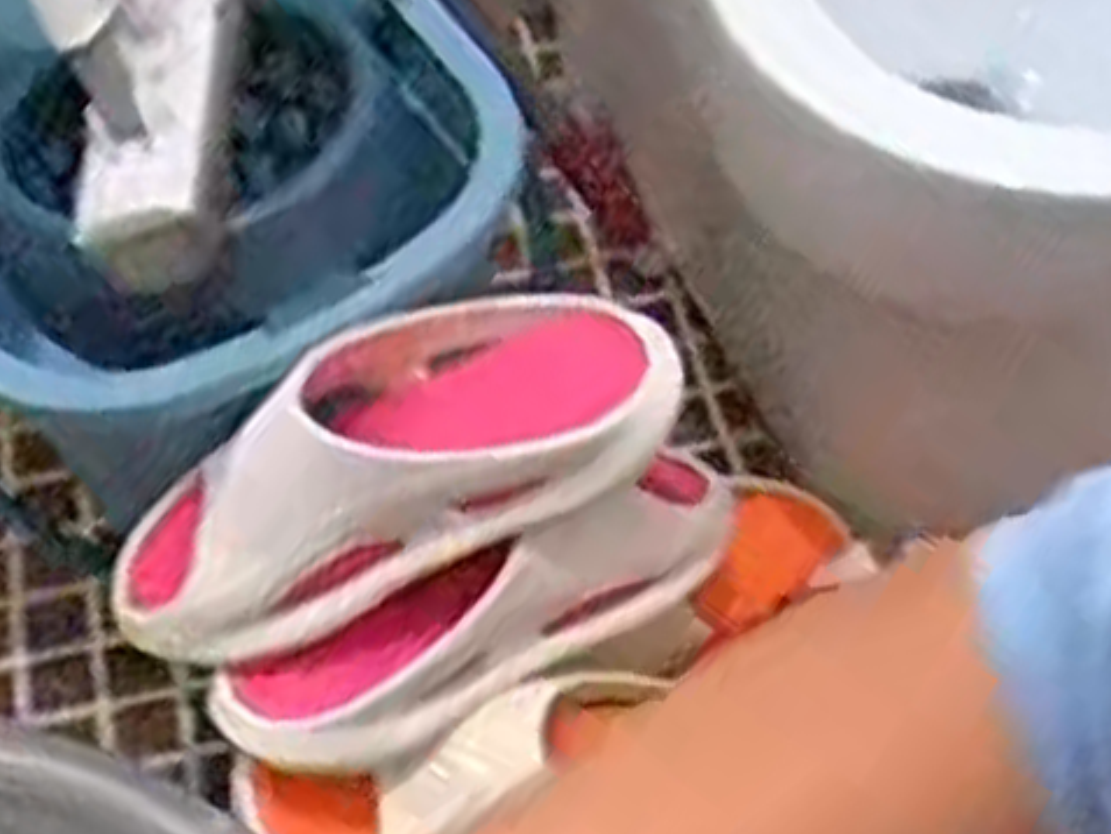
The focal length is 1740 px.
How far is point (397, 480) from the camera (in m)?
0.696
